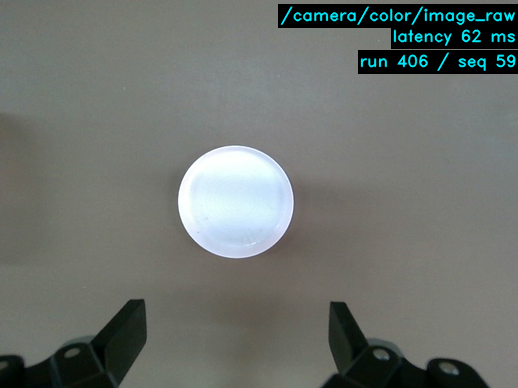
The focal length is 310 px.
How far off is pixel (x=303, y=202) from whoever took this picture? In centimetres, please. Around 52.0cm.
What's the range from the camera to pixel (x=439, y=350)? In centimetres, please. Pixel (x=439, y=350) sits about 57.1cm away.
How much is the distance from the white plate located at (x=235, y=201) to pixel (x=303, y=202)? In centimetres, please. It's about 11.1cm.
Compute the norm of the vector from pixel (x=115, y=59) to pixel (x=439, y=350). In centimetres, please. I get 74.8cm.
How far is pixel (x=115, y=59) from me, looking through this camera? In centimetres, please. The depth is 47.7cm.
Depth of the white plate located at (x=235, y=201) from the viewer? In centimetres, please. The white plate located at (x=235, y=201) sits about 51.7cm away.
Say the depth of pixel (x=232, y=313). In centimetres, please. 55.8cm, roughly.
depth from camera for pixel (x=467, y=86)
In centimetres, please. About 48.6cm.
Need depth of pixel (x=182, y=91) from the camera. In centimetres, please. Depth: 48.6cm.
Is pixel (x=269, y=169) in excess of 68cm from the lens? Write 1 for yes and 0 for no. 0
